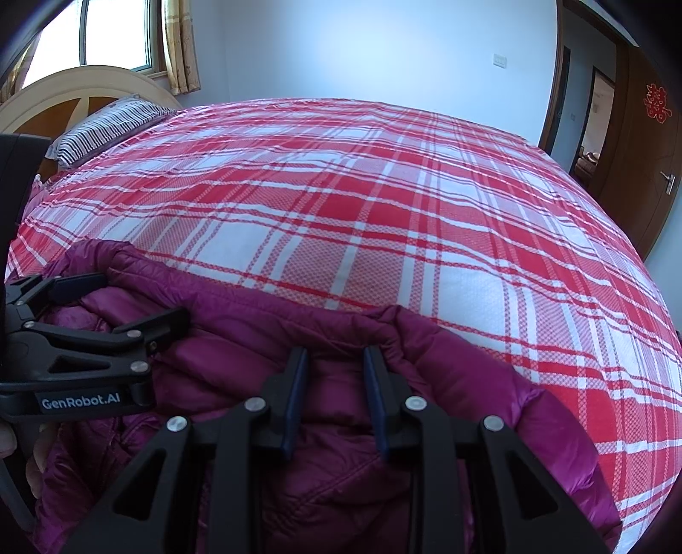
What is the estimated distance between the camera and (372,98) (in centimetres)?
146.1

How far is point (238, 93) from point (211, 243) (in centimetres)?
224.7

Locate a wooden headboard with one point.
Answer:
(64, 98)

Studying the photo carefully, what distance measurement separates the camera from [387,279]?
0.156 meters

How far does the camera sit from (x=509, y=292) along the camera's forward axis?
0.151 meters

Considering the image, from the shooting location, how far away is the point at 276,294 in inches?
5.79

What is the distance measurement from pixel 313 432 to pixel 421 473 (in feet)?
0.191

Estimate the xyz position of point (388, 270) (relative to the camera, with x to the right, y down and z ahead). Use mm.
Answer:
(35, -14, 161)

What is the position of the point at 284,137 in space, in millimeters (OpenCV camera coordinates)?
(-79, -257, 373)

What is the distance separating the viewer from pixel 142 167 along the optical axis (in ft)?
1.114

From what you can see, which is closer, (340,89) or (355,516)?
(355,516)

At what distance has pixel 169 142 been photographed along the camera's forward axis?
44.3 centimetres

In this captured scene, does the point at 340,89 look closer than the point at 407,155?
No

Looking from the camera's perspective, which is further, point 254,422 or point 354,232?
point 354,232

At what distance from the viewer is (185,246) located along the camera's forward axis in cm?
17.8

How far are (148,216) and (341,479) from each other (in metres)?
0.285

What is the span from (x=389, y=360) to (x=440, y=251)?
9.9cm

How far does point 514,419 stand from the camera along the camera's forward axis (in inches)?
3.20
